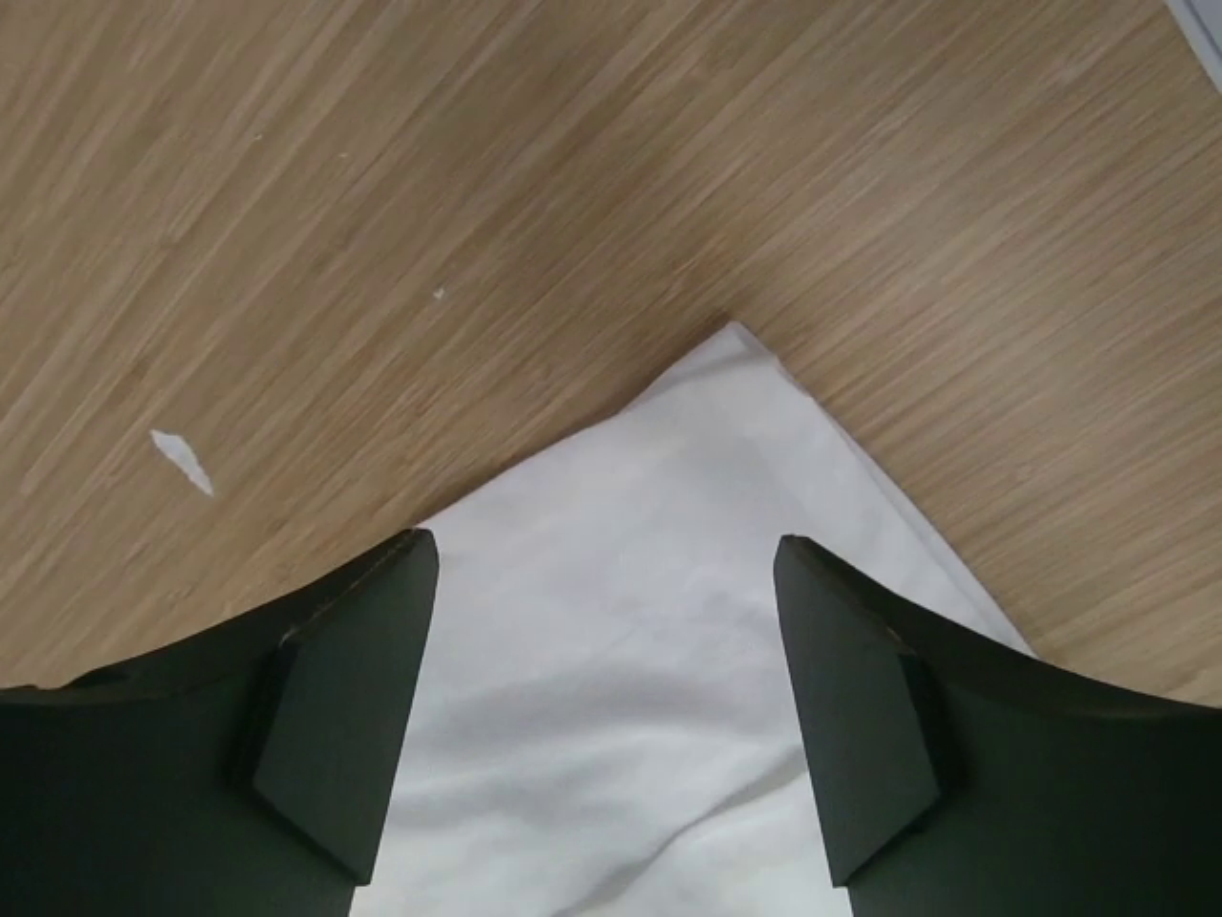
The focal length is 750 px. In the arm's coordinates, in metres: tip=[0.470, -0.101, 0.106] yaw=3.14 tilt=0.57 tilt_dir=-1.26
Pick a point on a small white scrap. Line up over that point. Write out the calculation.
Small white scrap: pixel (176, 447)
Where the gripper would land: (660, 426)
Error right in the image ≈ -0.170 m
Error up in the image ≈ -0.017 m
Image right, in the arm's axes = (cos(yaw), sin(yaw)) = (cos(3.14), sin(3.14)) = (-1.000, 0.002)
Image up, in the arm's axes = (-sin(yaw), cos(yaw)) = (-0.002, -1.000)
Move = error right * image right + error up * image up = -0.170 * (-1.000, 0.002) + (-0.017) * (-0.002, -1.000) = (0.170, 0.017) m
New position = tip + move = (0.470, -0.101) + (0.170, 0.017) = (0.640, -0.084) m
Distance to move = sqrt(0.170^2 + 0.017^2) = 0.171 m
Lined up before the move (within 0.02 m)? 0.171 >= 0.02, so no
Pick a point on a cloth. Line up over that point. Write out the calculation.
Cloth: pixel (604, 763)
Where the gripper would land: (660, 426)
Error right in the image ≈ -0.018 m
Error up in the image ≈ -0.135 m
Image right, in the arm's axes = (cos(yaw), sin(yaw)) = (cos(3.14), sin(3.14)) = (-1.000, 0.002)
Image up, in the arm's axes = (-sin(yaw), cos(yaw)) = (-0.002, -1.000)
Move = error right * image right + error up * image up = -0.018 * (-1.000, 0.002) + (-0.135) * (-0.002, -1.000) = (0.018, 0.135) m
New position = tip + move = (0.470, -0.101) + (0.018, 0.135) = (0.488, 0.034) m
Distance to move = sqrt(0.018^2 + 0.135^2) = 0.136 m
Lined up before the move (within 0.02 m)? 0.136 >= 0.02, so no
